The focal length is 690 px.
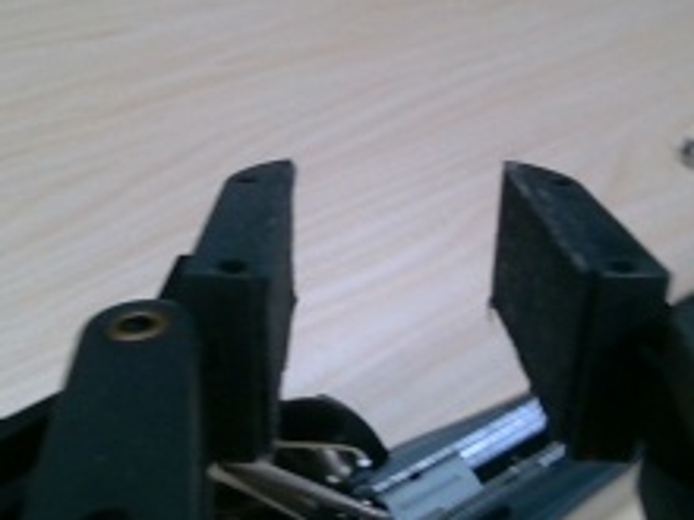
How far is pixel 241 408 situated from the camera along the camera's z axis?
0.084 metres

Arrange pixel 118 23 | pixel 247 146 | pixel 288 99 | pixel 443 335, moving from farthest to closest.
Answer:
pixel 118 23
pixel 288 99
pixel 247 146
pixel 443 335

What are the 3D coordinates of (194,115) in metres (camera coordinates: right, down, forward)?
(-0.081, -0.077, 0.360)

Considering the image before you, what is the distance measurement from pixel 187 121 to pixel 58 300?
0.122 metres

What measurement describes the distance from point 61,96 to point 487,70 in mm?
243

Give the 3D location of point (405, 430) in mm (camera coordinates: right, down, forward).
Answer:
(22, 63, 258)

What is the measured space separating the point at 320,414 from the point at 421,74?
0.896 feet

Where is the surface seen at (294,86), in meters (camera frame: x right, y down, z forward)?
(-0.029, -0.098, 0.382)

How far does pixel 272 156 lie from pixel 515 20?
211 mm

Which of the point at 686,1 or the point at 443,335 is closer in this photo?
the point at 443,335

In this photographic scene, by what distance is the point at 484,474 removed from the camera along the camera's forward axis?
213 millimetres

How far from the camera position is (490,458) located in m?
0.215

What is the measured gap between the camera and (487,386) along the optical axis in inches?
10.73

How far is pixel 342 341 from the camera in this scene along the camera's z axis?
0.918 feet

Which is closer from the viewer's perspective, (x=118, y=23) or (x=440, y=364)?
(x=440, y=364)

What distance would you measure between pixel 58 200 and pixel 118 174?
0.030 metres

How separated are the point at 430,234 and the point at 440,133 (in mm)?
74

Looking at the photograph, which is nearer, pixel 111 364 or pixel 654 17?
pixel 111 364

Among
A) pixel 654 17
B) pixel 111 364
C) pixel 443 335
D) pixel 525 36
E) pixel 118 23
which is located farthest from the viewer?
pixel 654 17

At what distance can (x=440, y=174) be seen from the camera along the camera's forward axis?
0.346m

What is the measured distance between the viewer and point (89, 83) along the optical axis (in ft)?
1.208

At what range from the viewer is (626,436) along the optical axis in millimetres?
86

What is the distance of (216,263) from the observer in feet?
0.266
